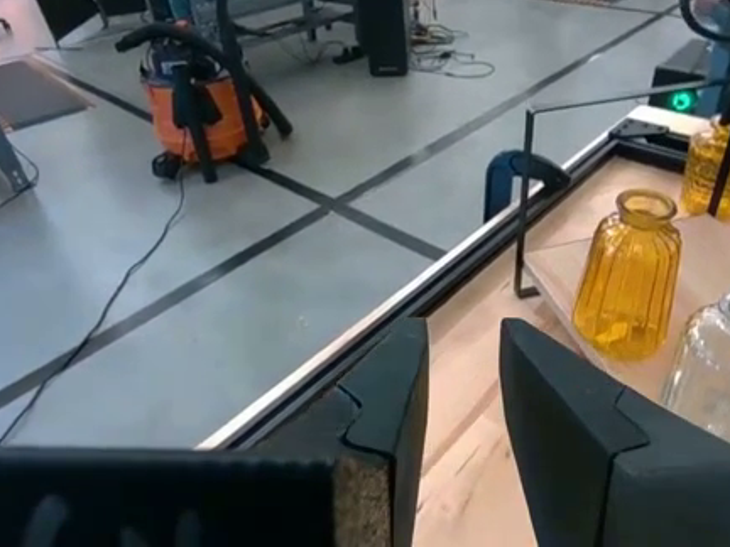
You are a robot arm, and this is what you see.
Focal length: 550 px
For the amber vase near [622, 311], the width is 5.7 cm.
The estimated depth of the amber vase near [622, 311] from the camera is 36.9 cm.
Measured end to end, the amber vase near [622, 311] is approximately 12.0 cm.
